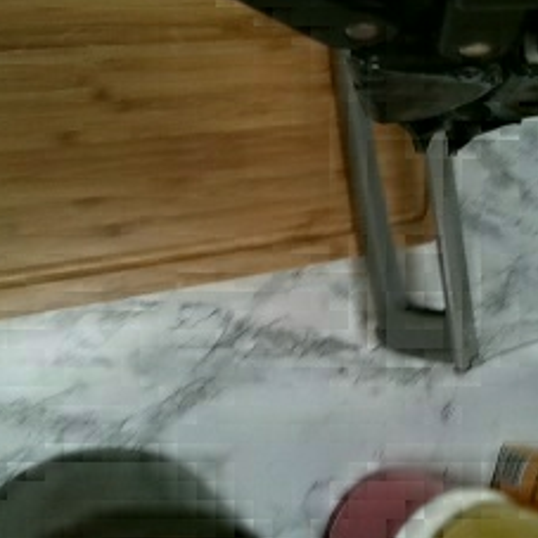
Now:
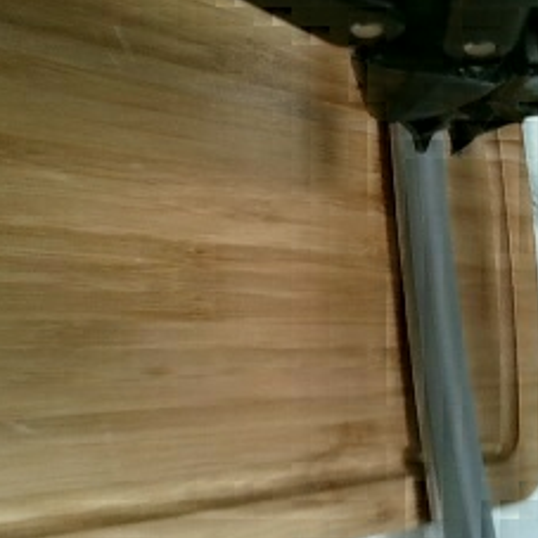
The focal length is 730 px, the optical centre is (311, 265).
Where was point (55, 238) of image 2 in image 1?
[161, 140]
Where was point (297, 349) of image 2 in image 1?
[284, 175]
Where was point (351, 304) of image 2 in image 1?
[314, 149]
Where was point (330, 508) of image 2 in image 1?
[308, 249]
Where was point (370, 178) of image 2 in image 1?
[323, 77]
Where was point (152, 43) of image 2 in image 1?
[191, 34]
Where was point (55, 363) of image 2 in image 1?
[169, 193]
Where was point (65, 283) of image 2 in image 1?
[168, 159]
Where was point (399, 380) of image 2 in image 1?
[346, 185]
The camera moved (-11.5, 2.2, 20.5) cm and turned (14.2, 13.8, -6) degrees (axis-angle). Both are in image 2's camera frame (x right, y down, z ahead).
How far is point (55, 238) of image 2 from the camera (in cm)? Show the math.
Match in image 1: (161, 140)
Lens distortion: small
With the camera's turn undone = (161, 140) rotated by (-14.2, -13.8, 6) degrees = (-27, 294)
Parallax in x = -27 - 55 = -82 px
Pixels from centre = -27 - 311 = -338 px
Depth = (focal length * move right - pixels from centre * move ahead) / parallax = (730 * (-11.5) - (-338) * 20.5) / (-82) = (-8395 - (-6929)) / (-82) = -1466 / (-82) = 17.9 cm
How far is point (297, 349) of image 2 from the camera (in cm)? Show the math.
Match in image 1: (284, 175)
Lens distortion: small
With the camera's turn undone = (284, 175) rotated by (-14.2, -13.8, 6) degrees = (103, 345)
Parallax in x = 103 - 297 = -194 px
Pixels from centre = 103 - 311 = -208 px
Depth = (focal length * move right - pixels from centre * move ahead) / parallax = (730 * (-11.5) - (-208) * 20.5) / (-194) = (-8395 - (-4264)) / (-194) = -4131 / (-194) = 21.3 cm
